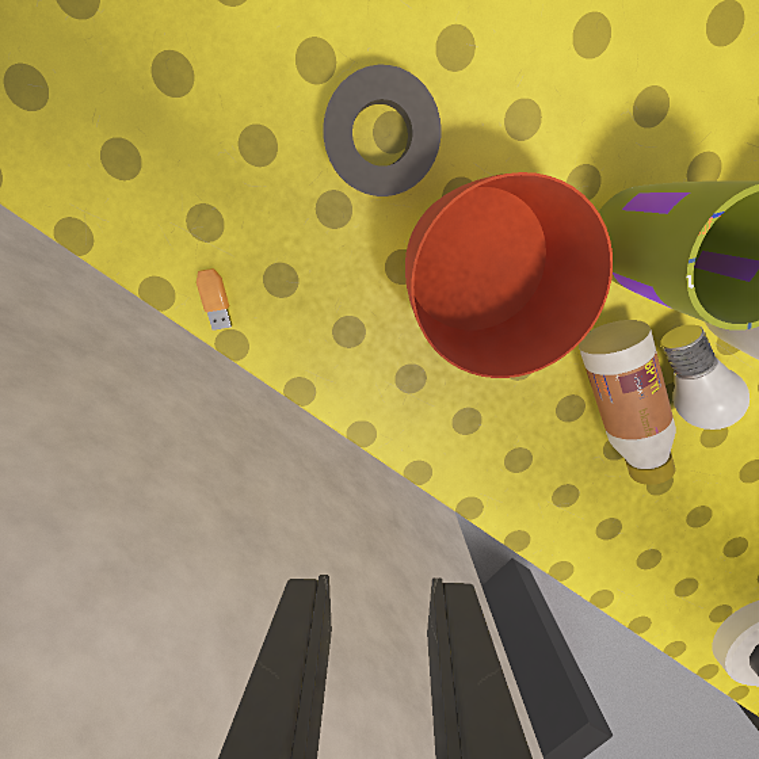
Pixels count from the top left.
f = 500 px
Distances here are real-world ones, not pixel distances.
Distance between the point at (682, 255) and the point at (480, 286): 11.7 cm
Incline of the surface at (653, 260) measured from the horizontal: 89°
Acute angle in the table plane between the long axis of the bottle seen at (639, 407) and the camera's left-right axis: 65°
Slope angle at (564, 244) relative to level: 84°
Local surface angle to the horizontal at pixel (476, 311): 0°
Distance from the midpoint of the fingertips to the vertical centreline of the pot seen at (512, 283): 8.7 cm
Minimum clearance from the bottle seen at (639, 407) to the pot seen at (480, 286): 3.8 cm
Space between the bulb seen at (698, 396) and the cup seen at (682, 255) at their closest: 3.6 cm
